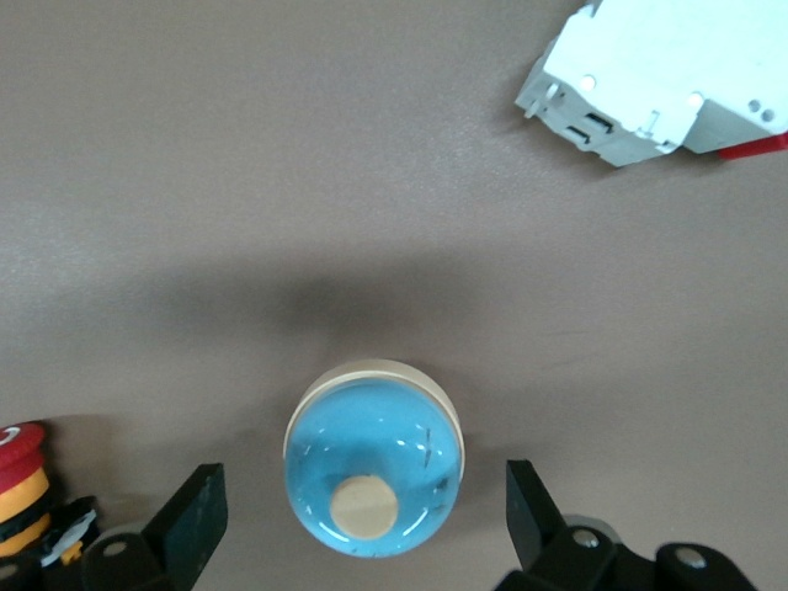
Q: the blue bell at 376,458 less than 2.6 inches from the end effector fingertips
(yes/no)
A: Yes.
